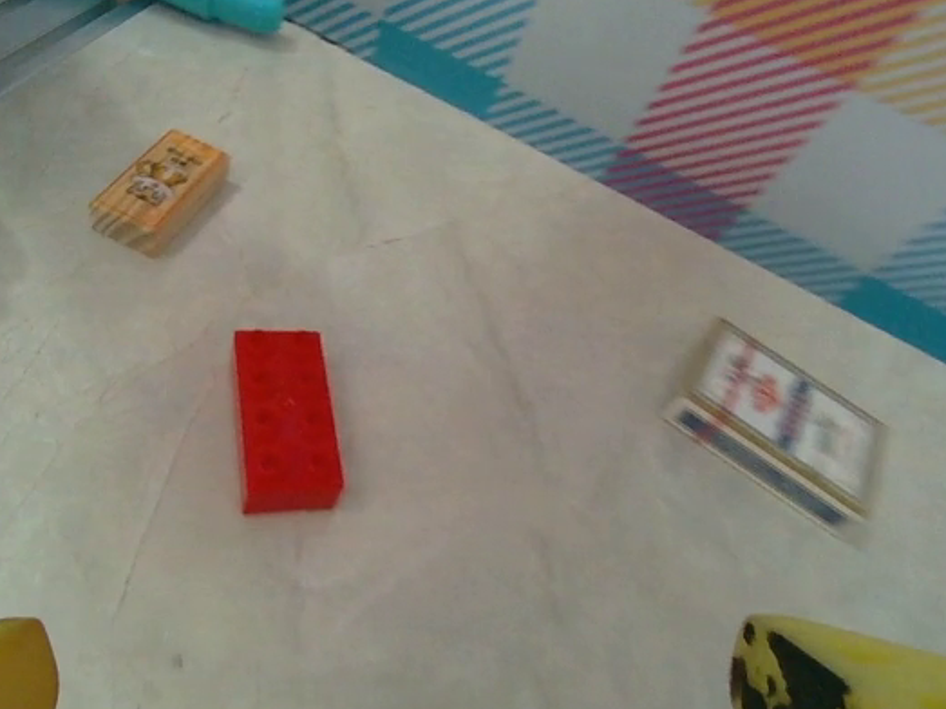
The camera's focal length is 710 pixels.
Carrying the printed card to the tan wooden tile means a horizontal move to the left in the frame.
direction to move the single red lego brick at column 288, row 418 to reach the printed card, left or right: right
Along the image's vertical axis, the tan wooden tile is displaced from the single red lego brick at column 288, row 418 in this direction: up.
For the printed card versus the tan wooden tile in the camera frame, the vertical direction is down.
